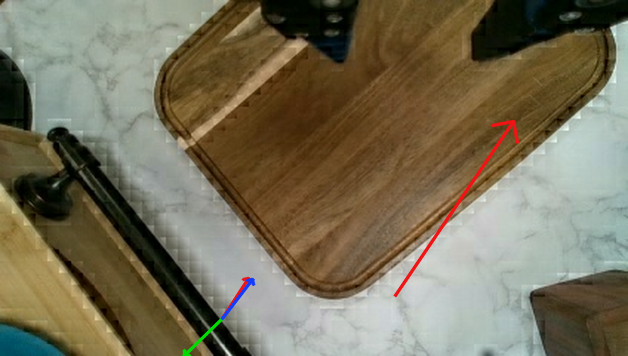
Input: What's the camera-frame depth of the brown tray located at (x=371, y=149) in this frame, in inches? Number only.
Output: 17.6
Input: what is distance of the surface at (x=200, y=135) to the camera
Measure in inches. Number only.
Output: 18.4
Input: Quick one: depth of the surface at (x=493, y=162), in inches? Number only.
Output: 17.3
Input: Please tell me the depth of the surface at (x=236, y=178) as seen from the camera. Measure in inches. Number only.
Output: 18.1
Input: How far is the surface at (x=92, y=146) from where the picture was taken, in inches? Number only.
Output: 19.5
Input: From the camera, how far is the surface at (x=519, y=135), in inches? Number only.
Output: 17.4
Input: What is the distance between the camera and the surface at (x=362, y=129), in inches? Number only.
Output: 17.7
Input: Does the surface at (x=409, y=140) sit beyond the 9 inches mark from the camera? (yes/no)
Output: yes
